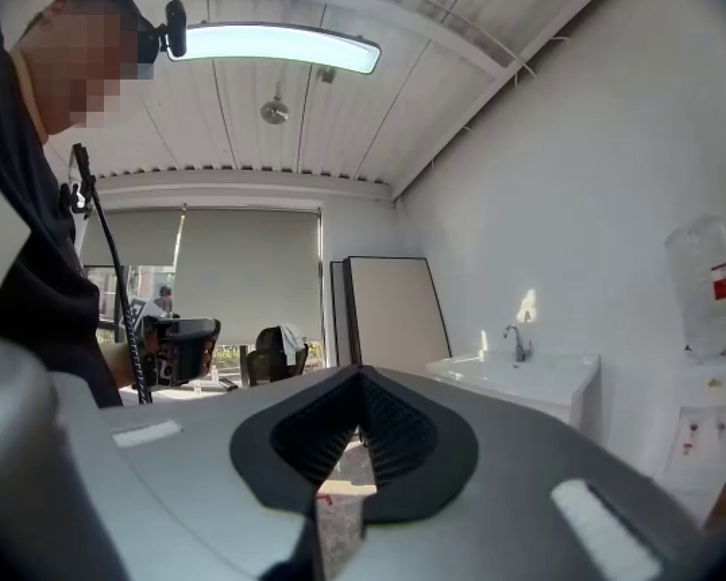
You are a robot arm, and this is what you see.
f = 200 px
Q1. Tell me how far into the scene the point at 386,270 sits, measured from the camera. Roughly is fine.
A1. Approximately 2.1 m

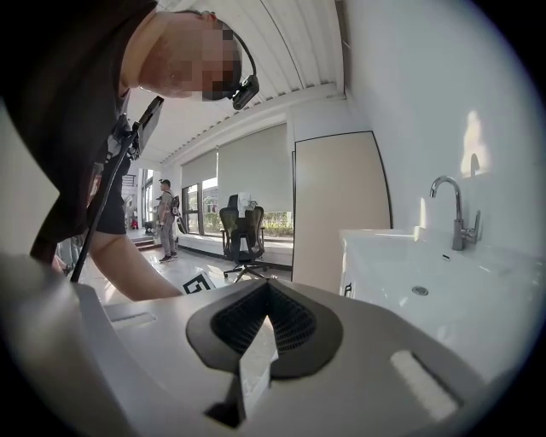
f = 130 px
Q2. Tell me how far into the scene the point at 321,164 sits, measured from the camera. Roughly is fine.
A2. Approximately 1.3 m

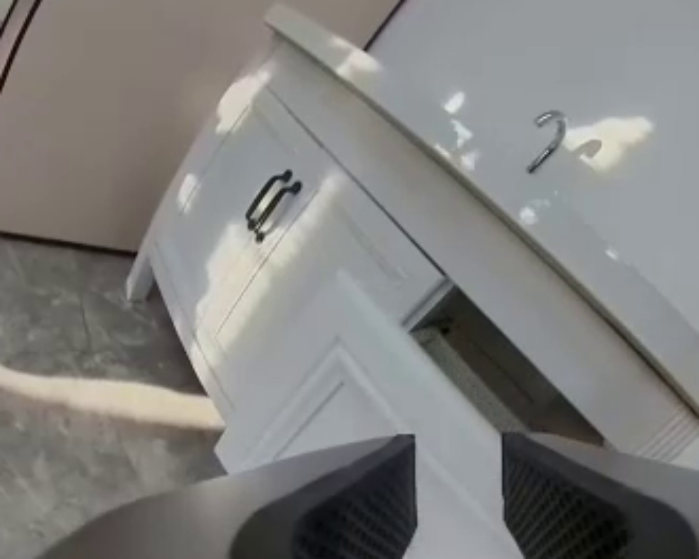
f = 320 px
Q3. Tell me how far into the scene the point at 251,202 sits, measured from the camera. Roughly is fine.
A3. Approximately 0.6 m

